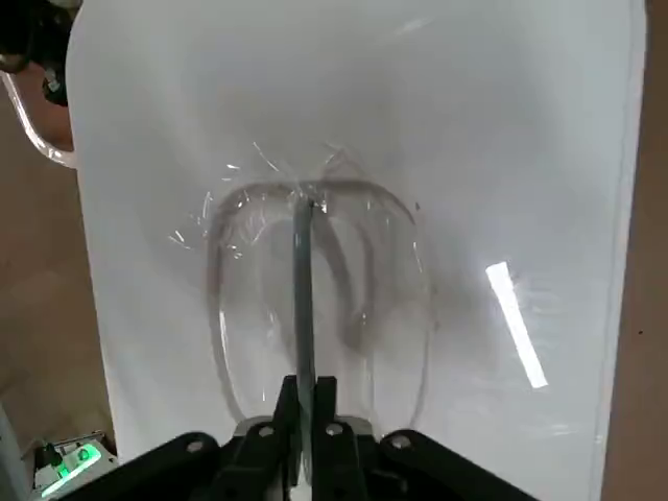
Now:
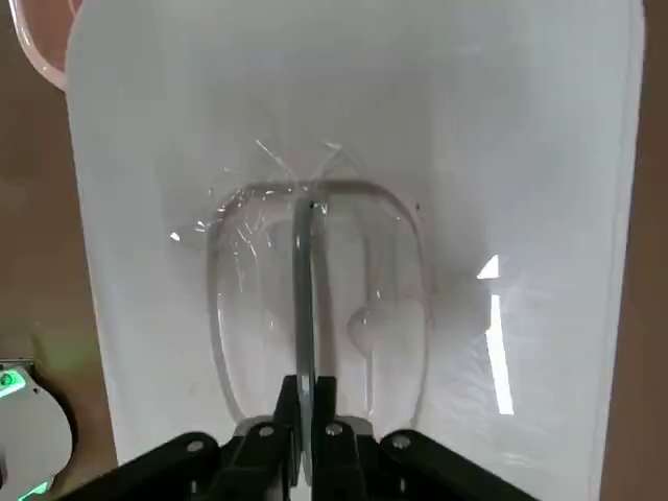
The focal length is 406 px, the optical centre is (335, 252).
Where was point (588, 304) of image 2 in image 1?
[584, 210]
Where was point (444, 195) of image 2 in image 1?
[402, 140]
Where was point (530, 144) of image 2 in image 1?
[472, 64]
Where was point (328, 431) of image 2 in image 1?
on the gripper
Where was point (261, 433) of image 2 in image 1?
on the gripper
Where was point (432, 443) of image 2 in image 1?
on the gripper
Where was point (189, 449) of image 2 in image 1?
on the gripper
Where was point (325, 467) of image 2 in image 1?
on the gripper
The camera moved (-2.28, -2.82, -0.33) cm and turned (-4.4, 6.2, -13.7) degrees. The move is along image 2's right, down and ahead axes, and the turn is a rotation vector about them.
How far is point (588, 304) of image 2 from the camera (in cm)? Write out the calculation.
Same point in image 1: (584, 210)
Lens distortion: small
Corrected for the turn = (584, 210) rotated by (4.4, -6.2, 13.7) degrees = (535, 234)
Disparity in y = 234 − 304 = -70 px
Pixels from centre = 234 − 252 = -18 px
Depth = (focal length × move down − pixels from centre × move ahead) ÷ disparity = (406 × (-2.82) − (-18) × (-0.33)) ÷ (-70) = (-1144.92 − 5.94) ÷ (-70) = -1150.86 ÷ (-70) = 16.4 cm
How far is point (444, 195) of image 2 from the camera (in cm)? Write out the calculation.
Same point in image 1: (402, 140)
Lens distortion: small
Corrected for the turn = (402, 140) rotated by (4.4, -6.2, 13.7) degrees = (387, 122)
Disparity in y = 122 − 195 = -73 px
Pixels from centre = 122 − 252 = -130 px
Depth = (focal length × move down − pixels from centre × move ahead) ÷ disparity = (406 × (-2.82) − (-130) × (-0.33)) ÷ (-73) = (-1144.92 − 42.9) ÷ (-73) = -1187.82 ÷ (-73) = 16.3 cm
